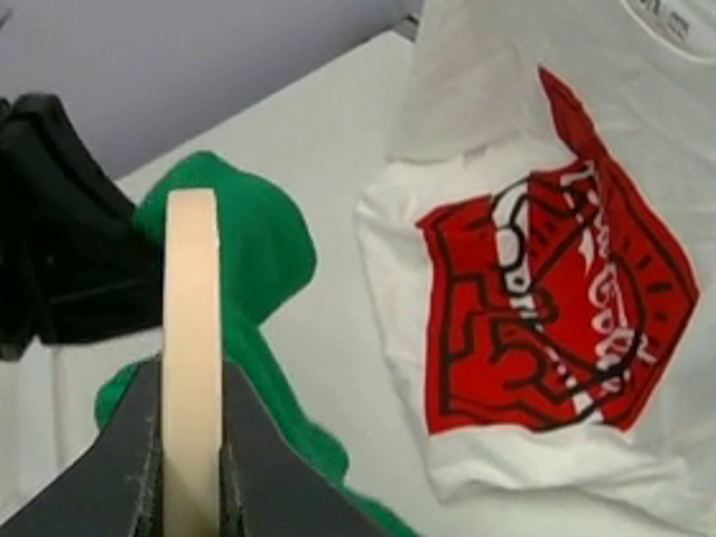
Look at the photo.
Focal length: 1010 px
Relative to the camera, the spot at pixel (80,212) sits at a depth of 403 mm.
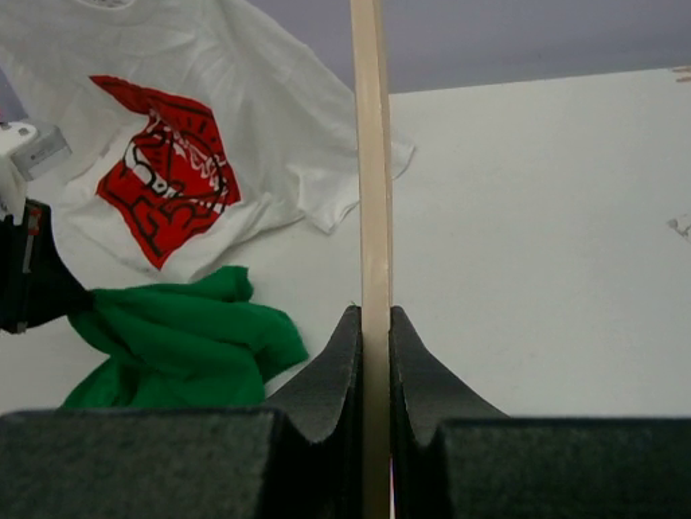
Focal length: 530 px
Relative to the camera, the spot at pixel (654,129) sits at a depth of 591 mm.
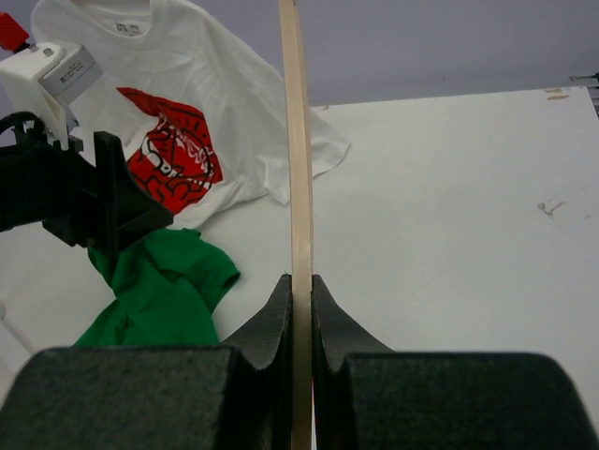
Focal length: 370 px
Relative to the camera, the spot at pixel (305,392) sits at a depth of 104 mm.
